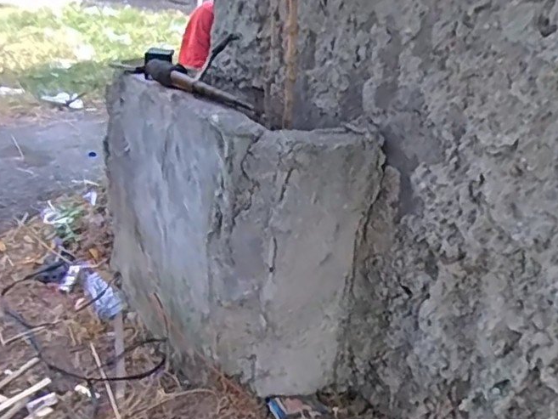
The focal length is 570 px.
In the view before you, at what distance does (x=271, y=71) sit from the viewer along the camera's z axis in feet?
4.03

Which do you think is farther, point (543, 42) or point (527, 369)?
point (527, 369)

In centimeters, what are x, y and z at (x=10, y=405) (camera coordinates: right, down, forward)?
(-54.9, 40.2, 110.9)

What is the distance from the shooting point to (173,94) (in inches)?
43.36

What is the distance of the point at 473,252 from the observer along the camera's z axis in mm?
906

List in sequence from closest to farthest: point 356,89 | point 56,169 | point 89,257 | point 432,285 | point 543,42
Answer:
1. point 543,42
2. point 432,285
3. point 356,89
4. point 89,257
5. point 56,169

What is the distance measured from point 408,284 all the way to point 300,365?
279 millimetres

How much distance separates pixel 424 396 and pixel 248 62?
803 millimetres

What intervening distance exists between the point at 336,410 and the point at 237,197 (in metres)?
0.48

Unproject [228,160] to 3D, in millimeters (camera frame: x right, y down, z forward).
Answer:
(-86, -83, 960)

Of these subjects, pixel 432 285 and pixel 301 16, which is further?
pixel 301 16

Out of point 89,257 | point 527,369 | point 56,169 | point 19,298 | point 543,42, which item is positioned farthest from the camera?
point 56,169

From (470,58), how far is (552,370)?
1.539 feet

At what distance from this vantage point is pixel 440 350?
0.98 meters

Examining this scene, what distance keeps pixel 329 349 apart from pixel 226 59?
703mm

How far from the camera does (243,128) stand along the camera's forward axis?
0.96 meters

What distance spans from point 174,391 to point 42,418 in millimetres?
271

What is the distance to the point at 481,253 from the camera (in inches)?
35.24

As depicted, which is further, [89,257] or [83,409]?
[89,257]

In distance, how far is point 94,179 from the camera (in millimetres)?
2018

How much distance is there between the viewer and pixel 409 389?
1051mm

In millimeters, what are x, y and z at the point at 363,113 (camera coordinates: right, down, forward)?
(150, -172, 1037)

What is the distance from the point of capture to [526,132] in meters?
0.81
